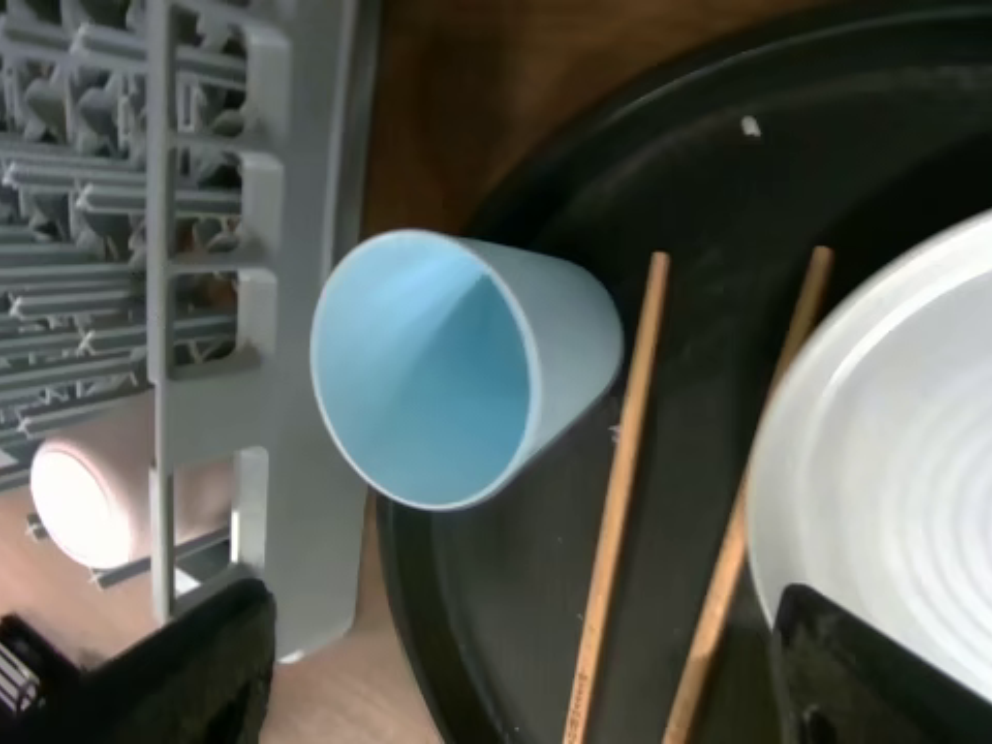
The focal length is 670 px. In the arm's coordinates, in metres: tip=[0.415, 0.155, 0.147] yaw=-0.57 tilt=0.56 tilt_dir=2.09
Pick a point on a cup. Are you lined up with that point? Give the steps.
Cup: at (468, 327)
Where the gripper would land: (741, 407)
Gap right in the picture ≈ -0.089 m
Gap up in the picture ≈ 0.024 m
Picture right, in the arm's axes = (cos(yaw), sin(yaw)) = (cos(-0.57), sin(-0.57)) = (0.842, -0.540)
Picture up, in the arm's axes = (-sin(yaw), cos(yaw)) = (0.540, 0.842)
Move = gap right × picture right + gap up × picture up = -0.089 × (0.842, -0.540) + 0.024 × (0.540, 0.842) = (-0.062, 0.068) m
Goal = tip + move = (0.415, 0.155) + (-0.062, 0.068) = (0.353, 0.223) m
Distance to move = √((-0.062)² + 0.068²) = 0.092 m
Lined up (within 0.02 m)? 0.092 ≥ 0.02, so no
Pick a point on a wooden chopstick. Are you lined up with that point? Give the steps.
Wooden chopstick: at (711, 627)
Where the gripper would land: (741, 407)
Gap right in the picture ≈ -0.005 m
Gap up in the picture ≈ -0.081 m
Picture right, in the arm's axes = (cos(yaw), sin(yaw)) = (cos(-0.57), sin(-0.57)) = (0.842, -0.540)
Picture up, in the arm's axes = (-sin(yaw), cos(yaw)) = (0.540, 0.842)
Move = gap right × picture right + gap up × picture up = -0.005 × (0.842, -0.540) + (-0.081) × (0.540, 0.842) = (-0.048, -0.066) m
Goal = tip + move = (0.415, 0.155) + (-0.048, -0.066) = (0.367, 0.089) m
Distance to move = √((-0.048)² + (-0.066)²) = 0.082 m
Lined up (within 0.02 m)? 0.082 ≥ 0.02, so no
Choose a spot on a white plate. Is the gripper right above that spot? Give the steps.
White plate: at (968, 472)
Where the gripper would land: (741, 407)
Gap right in the picture ≈ 0.066 m
Gap up in the picture ≈ -0.011 m
Picture right, in the arm's axes = (cos(yaw), sin(yaw)) = (cos(-0.57), sin(-0.57)) = (0.842, -0.540)
Picture up, in the arm's axes = (-sin(yaw), cos(yaw)) = (0.540, 0.842)
Move = gap right × picture right + gap up × picture up = 0.066 × (0.842, -0.540) + (-0.011) × (0.540, 0.842) = (0.050, -0.045) m
Goal = tip + move = (0.415, 0.155) + (0.050, -0.045) = (0.465, 0.110) m
Distance to move = √(0.050² + (-0.045)²) = 0.067 m
Lined up (within 0.02 m)? 0.067 ≥ 0.02, so no
